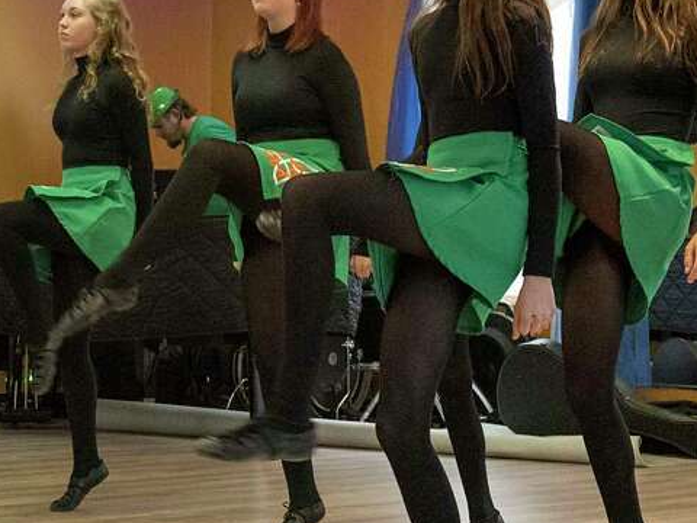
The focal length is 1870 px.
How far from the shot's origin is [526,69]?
10.6 ft

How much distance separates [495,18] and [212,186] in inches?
38.4

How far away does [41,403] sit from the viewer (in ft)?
29.9

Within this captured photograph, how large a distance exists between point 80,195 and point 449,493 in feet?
7.99

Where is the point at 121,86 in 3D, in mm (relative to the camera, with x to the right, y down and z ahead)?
(-657, -508, 5405)

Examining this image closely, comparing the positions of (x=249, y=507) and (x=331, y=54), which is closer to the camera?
(x=331, y=54)

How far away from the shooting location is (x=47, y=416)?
8999mm

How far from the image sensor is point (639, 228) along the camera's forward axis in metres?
3.85

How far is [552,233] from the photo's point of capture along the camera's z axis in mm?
3233

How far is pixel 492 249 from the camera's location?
3146mm

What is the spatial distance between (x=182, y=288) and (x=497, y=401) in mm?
1399

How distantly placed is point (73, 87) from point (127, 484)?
1577 mm

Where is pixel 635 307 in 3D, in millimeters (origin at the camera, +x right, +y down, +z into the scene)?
(597, 96, 3999)

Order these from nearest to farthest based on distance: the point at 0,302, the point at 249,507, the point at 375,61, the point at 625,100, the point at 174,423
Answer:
the point at 625,100
the point at 249,507
the point at 0,302
the point at 174,423
the point at 375,61

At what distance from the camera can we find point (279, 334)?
4.91 metres

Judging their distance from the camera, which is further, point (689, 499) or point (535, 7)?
point (689, 499)

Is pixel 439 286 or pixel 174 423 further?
pixel 174 423

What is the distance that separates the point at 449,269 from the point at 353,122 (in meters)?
1.80

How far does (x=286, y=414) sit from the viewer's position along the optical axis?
3.08 metres

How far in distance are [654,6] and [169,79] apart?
22.8 feet

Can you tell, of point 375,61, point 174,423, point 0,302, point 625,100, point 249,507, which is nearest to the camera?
point 625,100

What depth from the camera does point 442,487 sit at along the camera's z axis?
310 cm

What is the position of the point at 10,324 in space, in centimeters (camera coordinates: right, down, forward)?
(-130, 24, 712)
